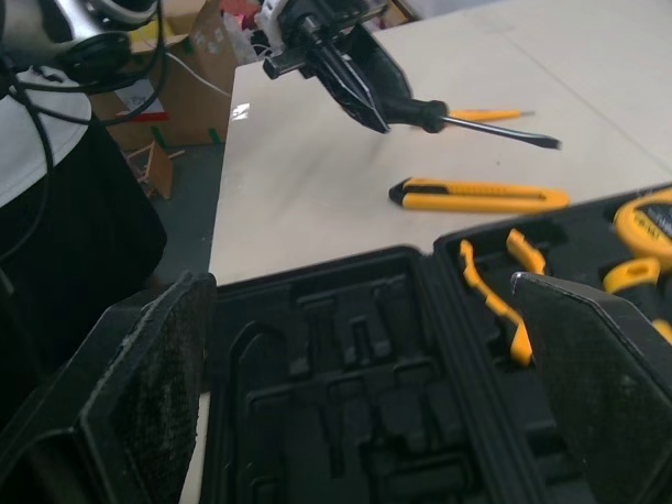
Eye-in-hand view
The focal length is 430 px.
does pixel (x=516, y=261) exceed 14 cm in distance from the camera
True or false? True.
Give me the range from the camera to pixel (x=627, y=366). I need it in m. 0.06 m.
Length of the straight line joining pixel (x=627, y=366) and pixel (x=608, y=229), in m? 0.27 m.
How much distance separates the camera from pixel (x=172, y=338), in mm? 72 mm.
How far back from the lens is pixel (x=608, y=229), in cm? 29 cm.
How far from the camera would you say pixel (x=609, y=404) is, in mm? 67 mm.
